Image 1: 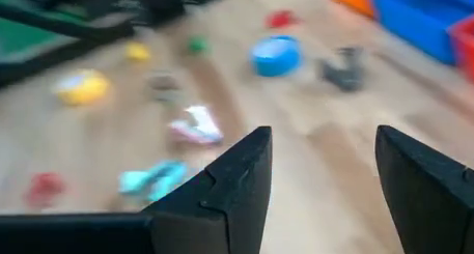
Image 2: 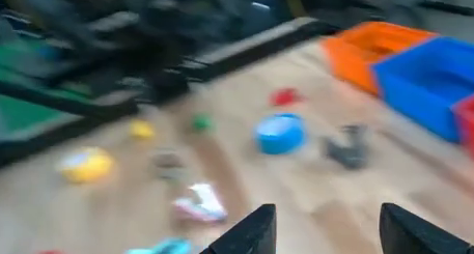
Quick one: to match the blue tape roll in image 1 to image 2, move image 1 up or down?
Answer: down
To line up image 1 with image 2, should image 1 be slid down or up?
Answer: down
